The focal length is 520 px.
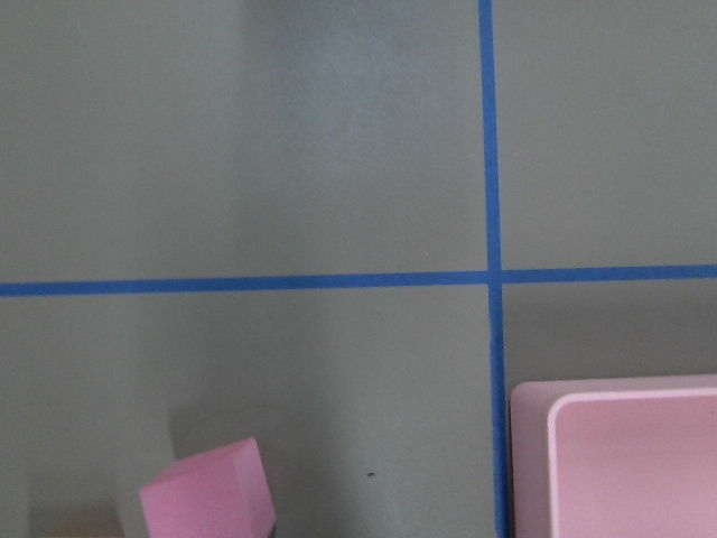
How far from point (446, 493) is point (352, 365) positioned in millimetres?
115

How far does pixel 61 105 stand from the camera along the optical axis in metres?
0.393

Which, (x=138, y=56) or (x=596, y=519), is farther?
(x=138, y=56)

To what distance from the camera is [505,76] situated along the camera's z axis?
394 mm

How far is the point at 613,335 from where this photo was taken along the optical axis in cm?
38.2

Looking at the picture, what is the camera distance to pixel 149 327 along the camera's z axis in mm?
383

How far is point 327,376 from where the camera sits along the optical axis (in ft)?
1.248

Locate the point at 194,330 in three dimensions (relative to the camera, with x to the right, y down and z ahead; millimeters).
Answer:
(-122, 46, 382)

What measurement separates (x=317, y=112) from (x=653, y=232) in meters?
0.268

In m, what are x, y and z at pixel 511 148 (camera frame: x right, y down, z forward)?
(0.115, -0.090, 0.390)

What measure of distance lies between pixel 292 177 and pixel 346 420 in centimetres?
18.5

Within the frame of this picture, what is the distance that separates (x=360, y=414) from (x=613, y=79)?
0.317 m

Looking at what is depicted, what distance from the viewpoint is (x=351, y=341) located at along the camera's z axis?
38.2 cm

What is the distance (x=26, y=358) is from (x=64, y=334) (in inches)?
1.29

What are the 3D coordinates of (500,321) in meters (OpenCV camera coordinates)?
(0.105, 0.040, 0.383)

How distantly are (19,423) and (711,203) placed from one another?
54.0 cm

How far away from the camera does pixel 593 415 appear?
37.6 cm

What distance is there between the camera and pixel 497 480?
37.6cm

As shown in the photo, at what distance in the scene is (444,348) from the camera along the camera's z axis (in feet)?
1.252
